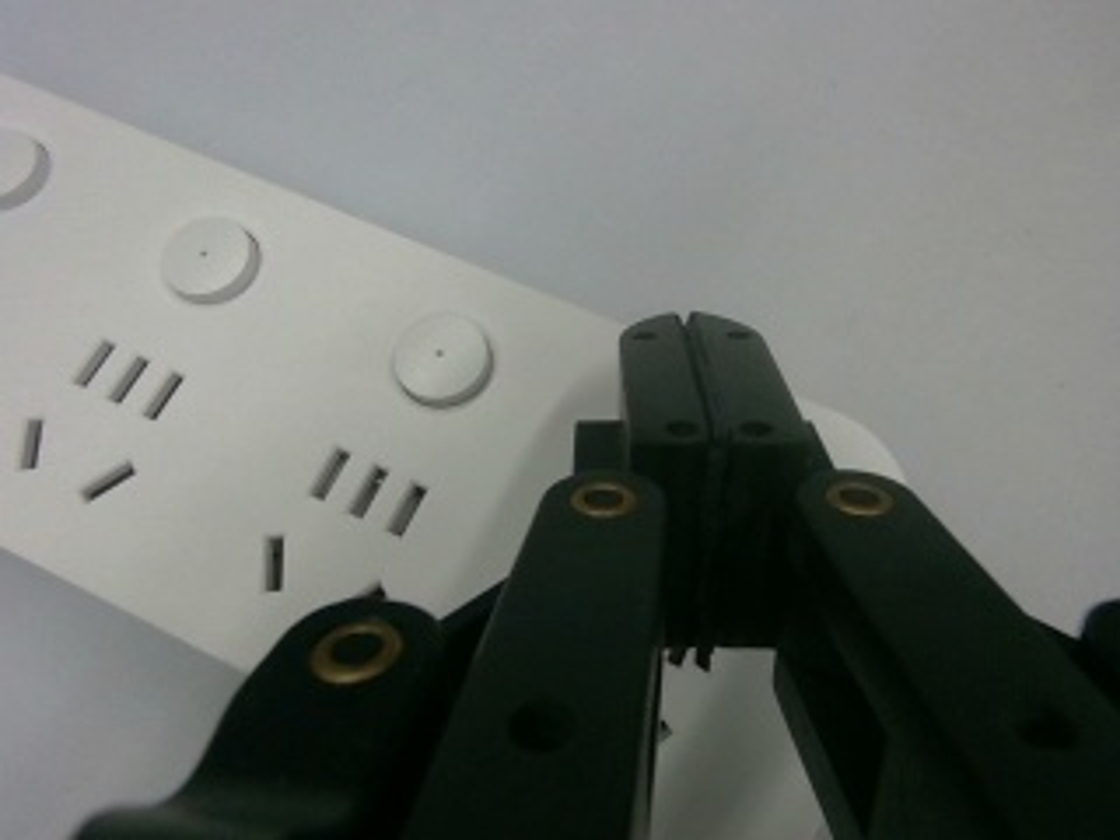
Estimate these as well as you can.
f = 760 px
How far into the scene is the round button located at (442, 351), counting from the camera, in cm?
Its depth is about 11.6 cm.
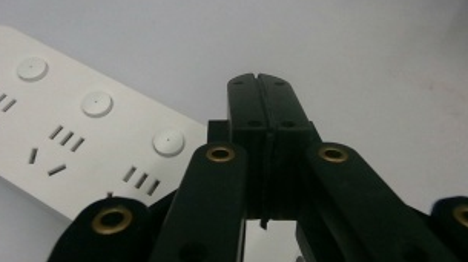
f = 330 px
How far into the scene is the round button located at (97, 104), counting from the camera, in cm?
Its depth is about 16.7 cm.
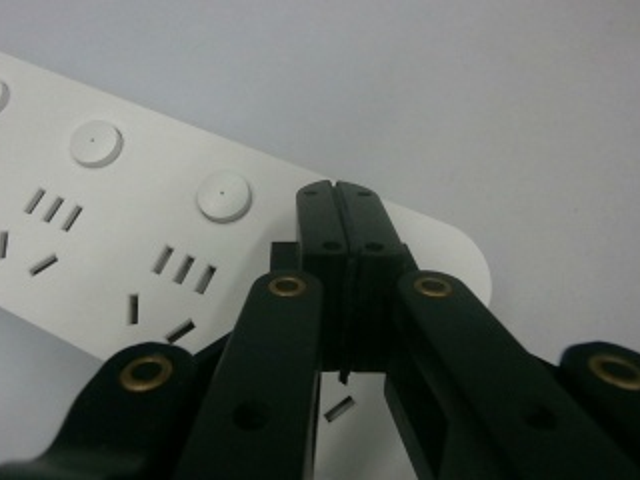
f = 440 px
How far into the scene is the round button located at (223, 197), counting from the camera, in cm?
Its depth is about 11.8 cm.
